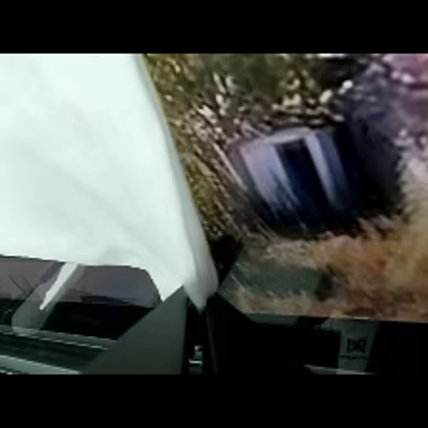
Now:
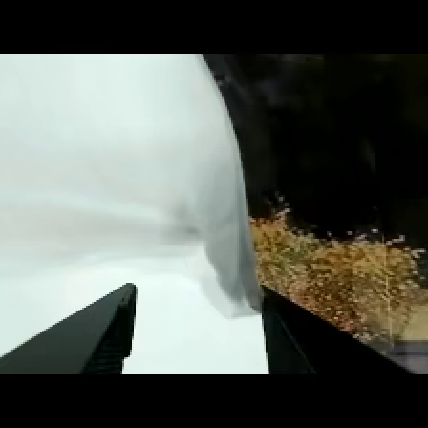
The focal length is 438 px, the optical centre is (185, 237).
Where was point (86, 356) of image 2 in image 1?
on the gripper
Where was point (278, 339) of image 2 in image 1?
on the gripper
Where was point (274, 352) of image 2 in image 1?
on the gripper
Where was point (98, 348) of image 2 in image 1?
on the gripper
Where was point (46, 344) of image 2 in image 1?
on the gripper
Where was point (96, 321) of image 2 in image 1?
on the gripper
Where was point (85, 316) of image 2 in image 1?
on the gripper
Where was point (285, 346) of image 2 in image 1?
on the gripper
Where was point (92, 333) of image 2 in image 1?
on the gripper
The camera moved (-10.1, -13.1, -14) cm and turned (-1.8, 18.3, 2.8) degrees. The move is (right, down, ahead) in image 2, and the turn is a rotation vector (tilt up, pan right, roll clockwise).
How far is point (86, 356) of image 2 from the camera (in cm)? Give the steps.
In image 1: it moves with the camera, so can't triangulate
Estimated depth ≈ 11.4 cm
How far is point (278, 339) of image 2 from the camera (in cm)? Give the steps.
In image 1: it moves with the camera, so can't triangulate
Estimated depth ≈ 13.9 cm
